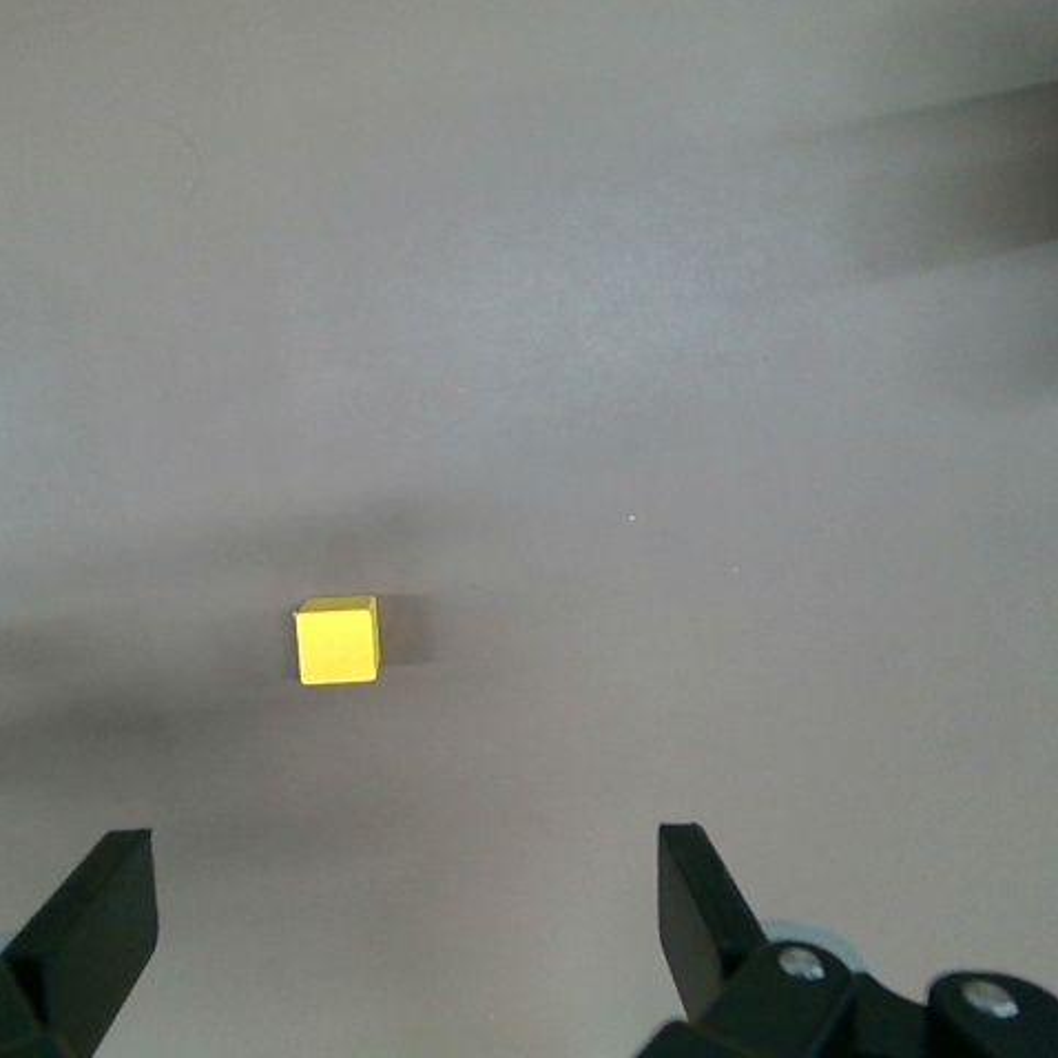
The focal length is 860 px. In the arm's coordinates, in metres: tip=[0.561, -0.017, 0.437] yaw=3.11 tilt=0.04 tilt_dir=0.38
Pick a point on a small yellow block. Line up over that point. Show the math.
Small yellow block: pixel (337, 627)
Spot straight below the gripper: (467, 532)
Offset right in the image ~ -0.084 m
Offset up in the image ~ -0.056 m
Image right, in the arm's axes = (cos(yaw), sin(yaw)) = (cos(3.11), sin(3.11)) = (-1.000, 0.032)
Image up, in the arm's axes = (-sin(yaw), cos(yaw)) = (-0.032, -1.000)
Move = offset right * image right + offset up * image up = -0.084 * (-1.000, 0.032) + (-0.056) * (-0.032, -1.000) = (0.086, 0.053) m
New position = tip + move = (0.561, -0.017) + (0.086, 0.053) = (0.647, 0.036) m
Distance to move = sqrt(0.086**2 + 0.053**2) = 0.101 m
Lined up before moving (within 0.02 m)? 0.101 >= 0.02, so no
